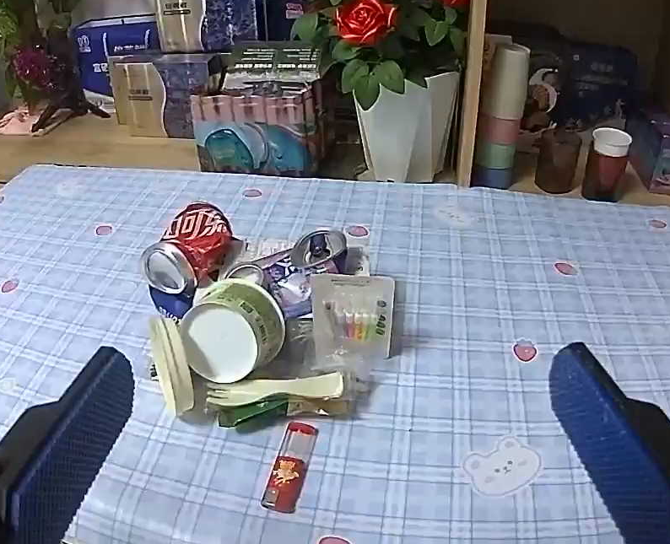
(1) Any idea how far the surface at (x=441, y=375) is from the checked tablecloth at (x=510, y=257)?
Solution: About 21.8 centimeters apart.
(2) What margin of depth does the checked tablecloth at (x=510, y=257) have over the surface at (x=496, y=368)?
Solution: Estimated 14.0 centimeters.
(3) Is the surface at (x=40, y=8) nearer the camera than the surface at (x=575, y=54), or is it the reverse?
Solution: The surface at (x=575, y=54) is closer.
